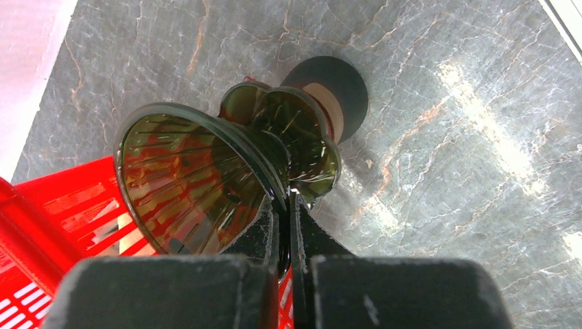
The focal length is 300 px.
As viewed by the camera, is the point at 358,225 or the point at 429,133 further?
the point at 358,225

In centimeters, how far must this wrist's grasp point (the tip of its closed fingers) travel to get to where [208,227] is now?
6.5

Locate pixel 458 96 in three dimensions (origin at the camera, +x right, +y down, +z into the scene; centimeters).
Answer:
(15.2, -6.2, 26.5)

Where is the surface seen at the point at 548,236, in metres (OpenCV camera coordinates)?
(0.254, 0.070, 0.288)

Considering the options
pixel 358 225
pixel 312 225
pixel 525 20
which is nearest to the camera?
pixel 312 225

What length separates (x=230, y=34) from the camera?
0.32 meters

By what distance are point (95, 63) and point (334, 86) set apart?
348 mm

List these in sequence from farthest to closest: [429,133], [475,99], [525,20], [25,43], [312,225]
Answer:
[25,43] > [429,133] > [475,99] > [525,20] > [312,225]

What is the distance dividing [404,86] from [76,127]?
0.50m

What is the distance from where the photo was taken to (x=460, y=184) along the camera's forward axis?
298 mm

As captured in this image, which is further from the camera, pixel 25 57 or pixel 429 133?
pixel 25 57

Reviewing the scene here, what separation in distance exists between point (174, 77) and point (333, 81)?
0.21 metres

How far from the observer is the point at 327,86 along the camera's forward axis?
27.2cm

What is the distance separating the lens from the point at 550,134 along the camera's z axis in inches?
9.93

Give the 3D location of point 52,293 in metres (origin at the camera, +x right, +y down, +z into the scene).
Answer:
(-0.135, 0.073, 0.167)

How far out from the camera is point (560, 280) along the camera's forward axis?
30.2cm

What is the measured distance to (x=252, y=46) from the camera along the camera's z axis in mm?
316

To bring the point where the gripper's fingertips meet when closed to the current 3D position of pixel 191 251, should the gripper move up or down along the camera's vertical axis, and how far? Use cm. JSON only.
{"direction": "down", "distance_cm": 3.4}

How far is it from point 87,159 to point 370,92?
0.49 m

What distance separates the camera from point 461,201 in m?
0.30

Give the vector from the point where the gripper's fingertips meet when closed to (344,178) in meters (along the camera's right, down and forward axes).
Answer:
(0.065, -0.002, 0.194)

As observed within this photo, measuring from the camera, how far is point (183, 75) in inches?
14.32

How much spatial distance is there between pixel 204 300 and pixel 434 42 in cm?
28.8

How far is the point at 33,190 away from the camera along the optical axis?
19.5cm

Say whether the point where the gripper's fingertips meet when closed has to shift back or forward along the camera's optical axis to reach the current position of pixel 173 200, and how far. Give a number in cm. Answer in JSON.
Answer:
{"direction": "forward", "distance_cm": 3.0}

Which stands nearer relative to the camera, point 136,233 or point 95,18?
point 136,233

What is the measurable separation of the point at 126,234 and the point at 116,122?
282mm
